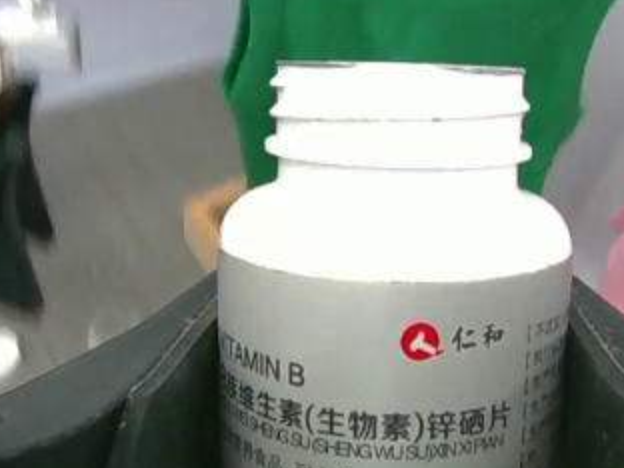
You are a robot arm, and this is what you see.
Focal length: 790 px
Does pixel (181, 425) lie farther from the camera than pixel (149, 313)? No.
Does pixel (429, 277) lie farther from the camera than pixel (443, 33)? No.
What's the distance between pixel (381, 289) and pixel (429, 277) (cm)? Digits only. 0.6
If you measured straight from pixel (149, 313) to pixel (255, 457) with a ruler, what would you get (cm)? Digits only. 65.9
